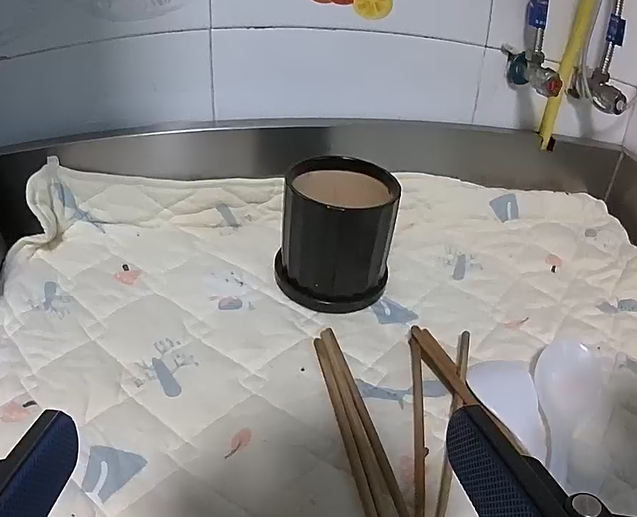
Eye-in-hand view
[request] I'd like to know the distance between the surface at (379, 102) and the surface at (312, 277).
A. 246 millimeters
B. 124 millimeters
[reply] A.
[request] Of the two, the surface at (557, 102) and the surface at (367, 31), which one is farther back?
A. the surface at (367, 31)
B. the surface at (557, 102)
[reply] B.
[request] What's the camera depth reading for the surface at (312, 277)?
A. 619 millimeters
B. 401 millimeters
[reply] B.
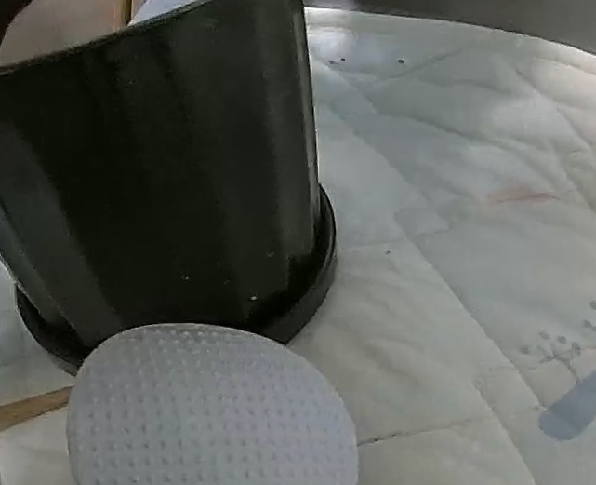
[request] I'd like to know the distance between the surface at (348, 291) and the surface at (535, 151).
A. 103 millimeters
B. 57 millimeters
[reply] A.
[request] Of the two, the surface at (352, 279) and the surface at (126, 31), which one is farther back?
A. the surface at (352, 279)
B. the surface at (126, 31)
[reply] A.
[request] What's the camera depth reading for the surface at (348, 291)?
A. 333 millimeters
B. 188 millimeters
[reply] B.
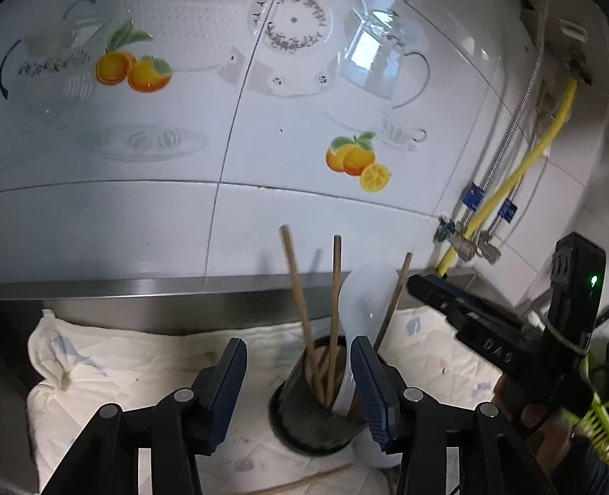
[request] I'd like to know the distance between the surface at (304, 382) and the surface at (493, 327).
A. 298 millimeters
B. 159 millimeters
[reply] B.
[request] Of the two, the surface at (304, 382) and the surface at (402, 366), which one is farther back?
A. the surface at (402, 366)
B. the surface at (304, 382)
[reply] A.
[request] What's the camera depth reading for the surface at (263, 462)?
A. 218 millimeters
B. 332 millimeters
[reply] A.
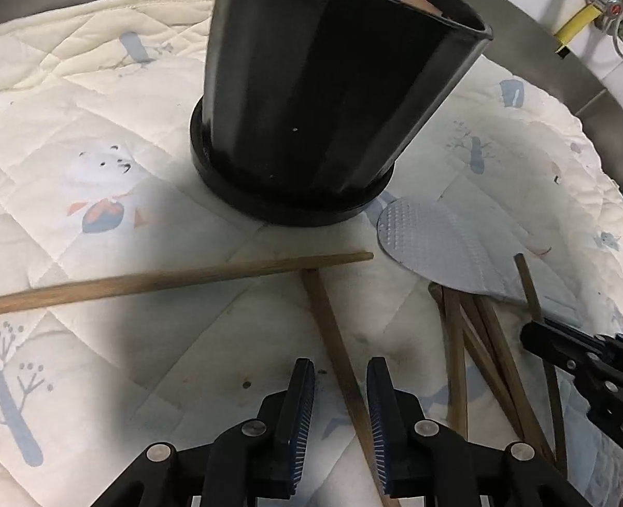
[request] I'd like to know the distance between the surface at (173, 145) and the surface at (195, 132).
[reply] 18 millimeters
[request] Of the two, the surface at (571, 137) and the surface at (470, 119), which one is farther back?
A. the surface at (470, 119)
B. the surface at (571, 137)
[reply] B.
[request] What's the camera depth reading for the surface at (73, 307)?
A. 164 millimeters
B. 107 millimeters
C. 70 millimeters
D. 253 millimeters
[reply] B.
